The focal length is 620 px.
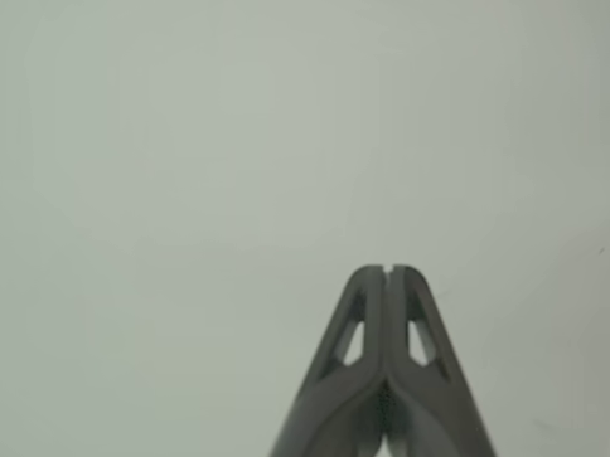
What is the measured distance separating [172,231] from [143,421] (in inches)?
11.29

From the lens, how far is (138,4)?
0.54 meters

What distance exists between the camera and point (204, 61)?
564 mm

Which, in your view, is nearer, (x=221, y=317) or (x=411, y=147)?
(x=411, y=147)

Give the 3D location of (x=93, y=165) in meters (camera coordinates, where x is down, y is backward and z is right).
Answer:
(-0.061, -0.623, -0.200)

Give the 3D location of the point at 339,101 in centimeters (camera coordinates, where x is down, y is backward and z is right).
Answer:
(-11.8, -57.2, 3.1)

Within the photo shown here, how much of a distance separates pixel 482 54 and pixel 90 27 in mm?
339

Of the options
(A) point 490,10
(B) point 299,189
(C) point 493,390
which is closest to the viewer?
(A) point 490,10

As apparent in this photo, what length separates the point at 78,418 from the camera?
2.629 ft

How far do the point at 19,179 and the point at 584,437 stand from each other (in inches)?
29.00

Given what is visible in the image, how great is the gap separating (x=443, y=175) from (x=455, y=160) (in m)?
0.02

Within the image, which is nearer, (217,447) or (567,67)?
(567,67)

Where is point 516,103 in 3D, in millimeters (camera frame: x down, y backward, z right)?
(-118, -559, 195)

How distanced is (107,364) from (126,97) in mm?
331

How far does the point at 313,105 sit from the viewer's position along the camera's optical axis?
57.6 centimetres

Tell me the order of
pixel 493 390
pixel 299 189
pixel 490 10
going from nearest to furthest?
1. pixel 490 10
2. pixel 299 189
3. pixel 493 390

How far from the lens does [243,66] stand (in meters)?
0.56

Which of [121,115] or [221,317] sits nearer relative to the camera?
[121,115]

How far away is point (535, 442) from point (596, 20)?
1.796ft

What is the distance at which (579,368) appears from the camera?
717mm

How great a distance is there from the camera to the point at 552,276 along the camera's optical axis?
0.65m

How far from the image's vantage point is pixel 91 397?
2.566ft

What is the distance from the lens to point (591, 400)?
29.30 inches
